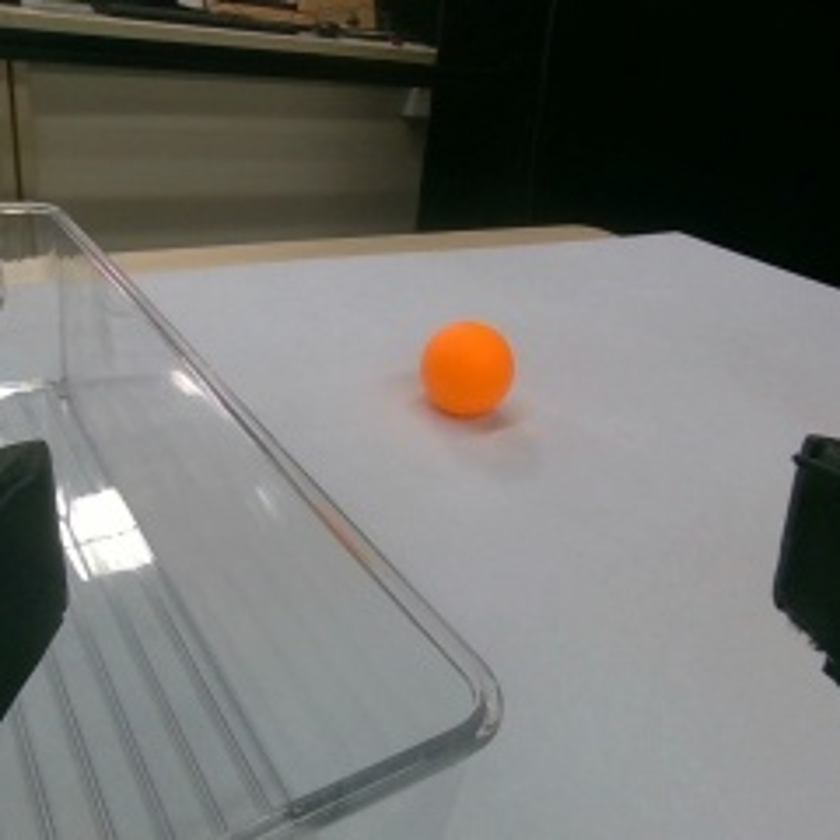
breadth of the orange ball at column 470, row 351 ... 0.038 metres
